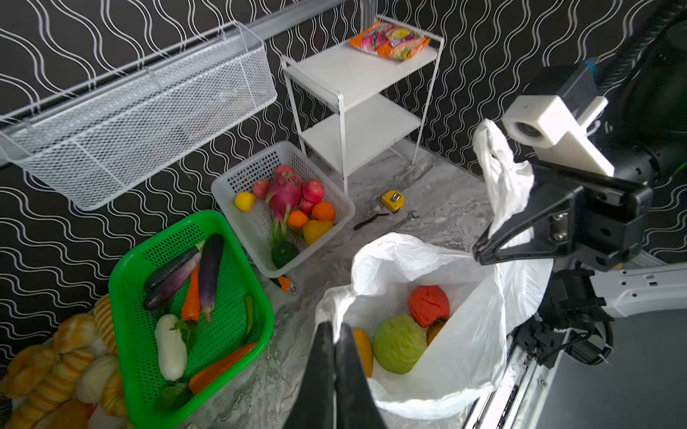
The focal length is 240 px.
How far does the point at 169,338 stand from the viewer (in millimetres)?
494

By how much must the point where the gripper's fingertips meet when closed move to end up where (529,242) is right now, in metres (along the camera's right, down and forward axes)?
(0.175, -0.015, 0.124)

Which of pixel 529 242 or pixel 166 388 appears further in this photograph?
pixel 166 388

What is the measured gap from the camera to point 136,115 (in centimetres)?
36.1

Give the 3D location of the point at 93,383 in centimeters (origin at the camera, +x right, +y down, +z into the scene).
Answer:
(-47.3, 33.3, 46.5)

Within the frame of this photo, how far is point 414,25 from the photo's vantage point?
0.672 meters

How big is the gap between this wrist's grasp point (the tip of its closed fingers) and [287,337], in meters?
0.511

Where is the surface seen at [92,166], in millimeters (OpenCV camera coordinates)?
(-360, -47, 352)

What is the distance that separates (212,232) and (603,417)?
888mm

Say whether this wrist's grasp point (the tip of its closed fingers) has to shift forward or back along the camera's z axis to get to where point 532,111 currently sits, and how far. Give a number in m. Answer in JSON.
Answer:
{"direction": "forward", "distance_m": 0.072}

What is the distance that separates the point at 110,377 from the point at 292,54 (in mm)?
788

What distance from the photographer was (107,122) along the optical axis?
1.123ft

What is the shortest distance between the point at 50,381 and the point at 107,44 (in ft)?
2.002

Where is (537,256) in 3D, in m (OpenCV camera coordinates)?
(0.179, 0.047, 0.215)

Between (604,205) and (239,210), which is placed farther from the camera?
(239,210)

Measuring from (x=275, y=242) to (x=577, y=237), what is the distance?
0.577m

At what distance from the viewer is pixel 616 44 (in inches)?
16.97

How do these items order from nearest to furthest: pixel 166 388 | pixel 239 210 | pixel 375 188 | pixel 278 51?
pixel 166 388
pixel 278 51
pixel 239 210
pixel 375 188

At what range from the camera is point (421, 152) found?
0.829 meters

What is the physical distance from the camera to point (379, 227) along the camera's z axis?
676mm

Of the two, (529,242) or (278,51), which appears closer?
(529,242)

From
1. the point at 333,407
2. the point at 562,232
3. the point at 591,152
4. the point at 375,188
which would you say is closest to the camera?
the point at 333,407

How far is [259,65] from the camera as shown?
1.507 feet

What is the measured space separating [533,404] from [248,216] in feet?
2.455

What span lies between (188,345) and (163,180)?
358 mm

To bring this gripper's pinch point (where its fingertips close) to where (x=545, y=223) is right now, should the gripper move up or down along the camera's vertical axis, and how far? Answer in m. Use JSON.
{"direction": "up", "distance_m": 0.032}

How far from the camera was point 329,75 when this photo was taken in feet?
1.652
